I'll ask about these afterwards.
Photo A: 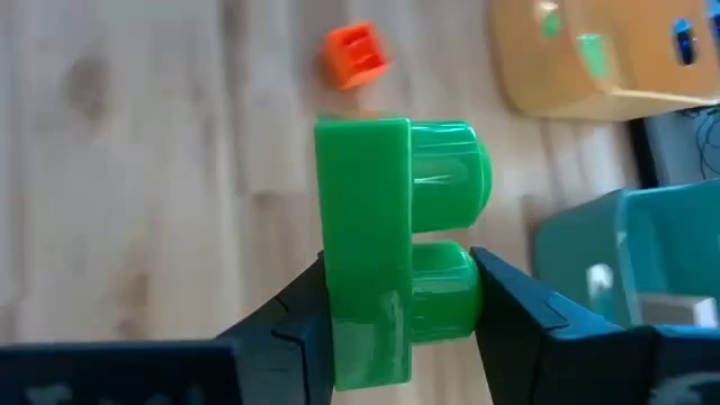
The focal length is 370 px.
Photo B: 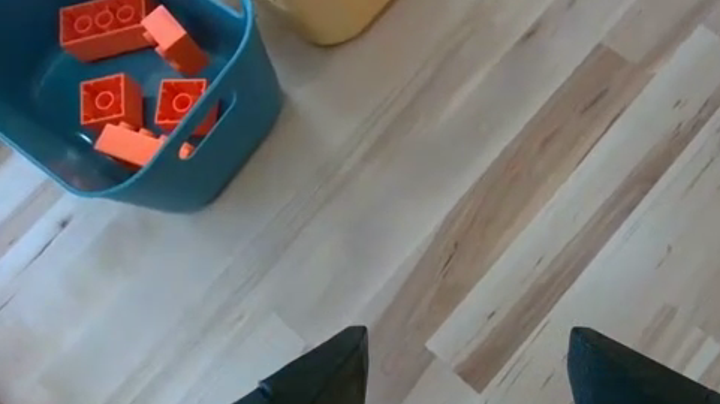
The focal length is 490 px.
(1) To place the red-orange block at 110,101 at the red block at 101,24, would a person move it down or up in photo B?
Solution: up
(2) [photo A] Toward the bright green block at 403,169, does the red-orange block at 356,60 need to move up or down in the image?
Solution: down
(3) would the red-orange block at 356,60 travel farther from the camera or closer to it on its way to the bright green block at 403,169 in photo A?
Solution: closer
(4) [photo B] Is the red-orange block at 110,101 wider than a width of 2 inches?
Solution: no
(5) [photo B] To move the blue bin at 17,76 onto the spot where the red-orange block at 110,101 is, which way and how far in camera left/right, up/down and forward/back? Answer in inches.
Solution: 3.0 inches right, 0.9 inches down, 0.5 inches back
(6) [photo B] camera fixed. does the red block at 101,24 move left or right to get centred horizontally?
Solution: right
